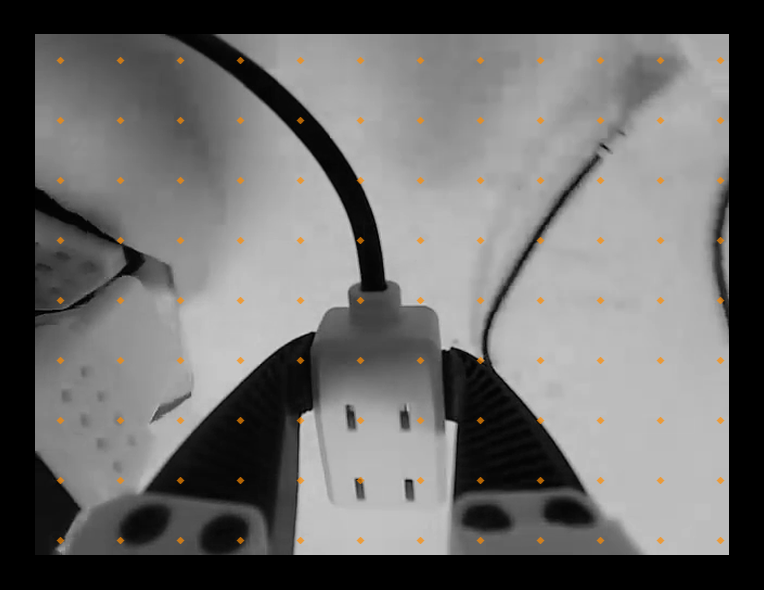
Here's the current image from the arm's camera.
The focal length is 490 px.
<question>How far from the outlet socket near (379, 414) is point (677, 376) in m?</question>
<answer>0.204m.</answer>
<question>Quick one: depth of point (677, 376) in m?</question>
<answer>0.256m.</answer>
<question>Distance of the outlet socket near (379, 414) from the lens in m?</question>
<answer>0.120m.</answer>
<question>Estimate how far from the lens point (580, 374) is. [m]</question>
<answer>0.249m.</answer>
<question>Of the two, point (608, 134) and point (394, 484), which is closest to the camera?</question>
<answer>Point (394, 484).</answer>
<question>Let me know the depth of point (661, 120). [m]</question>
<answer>0.201m.</answer>
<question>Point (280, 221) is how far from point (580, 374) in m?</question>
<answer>0.165m.</answer>
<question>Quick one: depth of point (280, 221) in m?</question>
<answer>0.201m.</answer>
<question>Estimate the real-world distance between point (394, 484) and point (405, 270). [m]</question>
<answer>0.108m.</answer>
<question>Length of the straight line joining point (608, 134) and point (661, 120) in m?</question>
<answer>0.023m.</answer>
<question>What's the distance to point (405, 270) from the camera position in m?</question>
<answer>0.216m.</answer>
